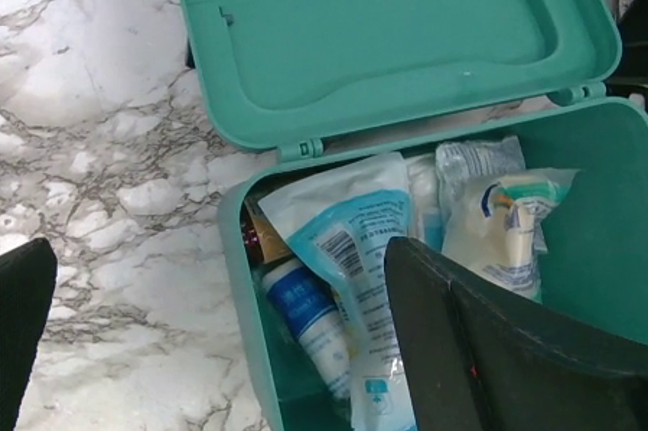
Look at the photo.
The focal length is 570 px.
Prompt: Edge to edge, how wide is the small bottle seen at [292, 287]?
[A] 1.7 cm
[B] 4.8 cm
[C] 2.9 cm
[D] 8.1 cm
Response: [C]

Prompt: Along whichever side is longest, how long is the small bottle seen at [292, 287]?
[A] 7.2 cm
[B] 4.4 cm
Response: [A]

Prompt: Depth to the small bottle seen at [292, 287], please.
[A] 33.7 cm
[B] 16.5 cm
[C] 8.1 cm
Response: [A]

